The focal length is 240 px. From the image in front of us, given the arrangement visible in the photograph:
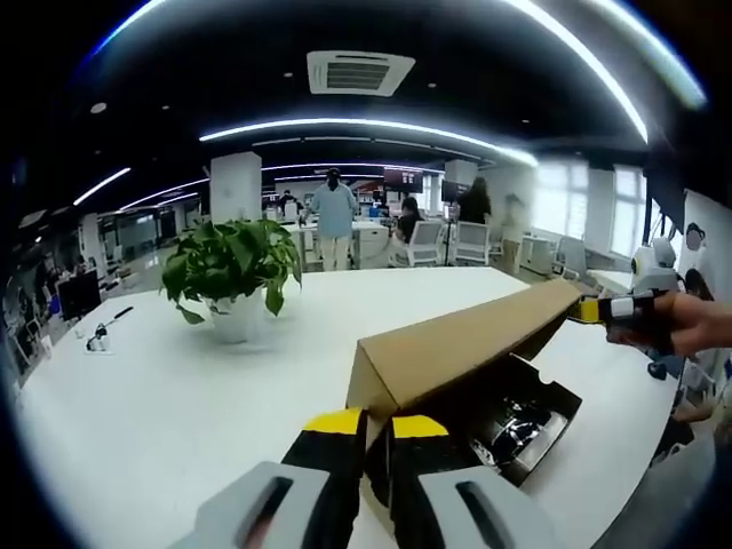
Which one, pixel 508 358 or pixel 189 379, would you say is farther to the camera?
pixel 189 379

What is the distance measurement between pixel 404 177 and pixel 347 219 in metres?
1.06

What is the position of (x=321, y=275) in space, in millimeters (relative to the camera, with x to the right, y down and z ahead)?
(-240, -99, 1028)

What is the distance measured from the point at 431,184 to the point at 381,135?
1.93 m

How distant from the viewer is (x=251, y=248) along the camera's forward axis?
418 mm

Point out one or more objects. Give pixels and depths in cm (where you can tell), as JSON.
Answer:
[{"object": "black shoe box", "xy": [538, 418], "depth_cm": 24.6}, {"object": "potted plant", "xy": [231, 275], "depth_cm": 41.4}, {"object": "lid", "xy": [458, 343], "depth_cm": 12.7}, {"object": "white table", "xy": [149, 389]}]

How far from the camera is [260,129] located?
10.938 ft

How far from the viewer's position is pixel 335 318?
657mm

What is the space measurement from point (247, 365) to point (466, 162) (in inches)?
241.47

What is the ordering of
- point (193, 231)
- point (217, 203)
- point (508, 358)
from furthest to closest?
point (217, 203) → point (193, 231) → point (508, 358)

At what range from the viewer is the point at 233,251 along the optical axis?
15.22 inches

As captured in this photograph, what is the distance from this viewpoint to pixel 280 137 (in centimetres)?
386.5

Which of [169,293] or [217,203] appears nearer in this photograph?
[169,293]

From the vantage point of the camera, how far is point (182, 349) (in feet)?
1.50

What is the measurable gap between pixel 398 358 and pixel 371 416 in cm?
3.3

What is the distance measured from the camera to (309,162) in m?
5.17

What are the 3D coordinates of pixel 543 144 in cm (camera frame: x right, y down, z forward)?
(317.9, -292.2, 306.7)

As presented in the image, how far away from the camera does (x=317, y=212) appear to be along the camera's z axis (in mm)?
2632
